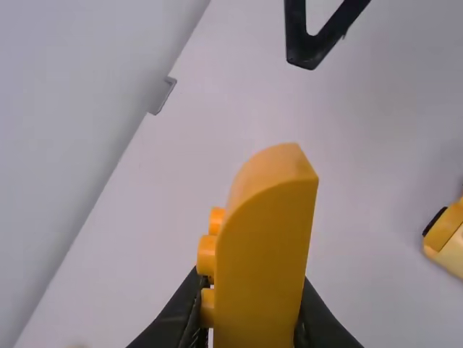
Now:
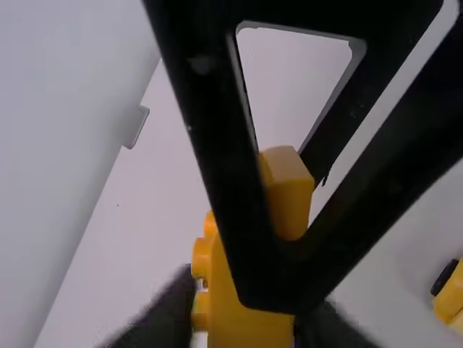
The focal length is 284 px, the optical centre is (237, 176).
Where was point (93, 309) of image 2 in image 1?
[107, 257]
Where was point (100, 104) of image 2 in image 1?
[131, 71]
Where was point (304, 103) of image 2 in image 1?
[323, 78]
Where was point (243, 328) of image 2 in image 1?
moved
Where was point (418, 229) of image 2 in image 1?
[415, 185]
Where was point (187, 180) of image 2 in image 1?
[207, 143]
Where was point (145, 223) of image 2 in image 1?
[164, 181]
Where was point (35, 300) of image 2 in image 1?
[51, 248]
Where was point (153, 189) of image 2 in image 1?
[174, 151]
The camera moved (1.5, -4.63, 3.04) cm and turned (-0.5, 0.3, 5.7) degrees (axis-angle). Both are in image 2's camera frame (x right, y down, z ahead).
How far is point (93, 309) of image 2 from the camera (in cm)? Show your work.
In image 1: (107, 257)
Lens distortion: small
Without the rotation = (107, 257) rotated by (0.5, -0.3, -5.7) degrees = (114, 267)
Parallax in y = 267 - 309 = -42 px
Pixels from centre = 267 - 176 = 91 px
Depth = (focal length * move down - pixels from centre * move ahead) / parallax = (284 * (-4.63) - 91 * 3.04) / (-42) = (-1314.92 - 276.64) / (-42) = -1591.56 / (-42) = 37.9 cm
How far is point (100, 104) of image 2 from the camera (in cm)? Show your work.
In image 1: (131, 71)
Lens distortion: small
Without the rotation = (131, 71) rotated by (0.5, -0.3, -5.7) degrees = (119, 79)
Parallax in y = 79 - 104 = -25 px
Pixels from centre = 79 - 176 = -97 px
Depth = (focal length * move down - pixels from centre * move ahead) / parallax = (284 * (-4.63) - (-97) * 3.04) / (-25) = (-1314.92 - (-294.88)) / (-25) = -1020.04 / (-25) = 40.8 cm
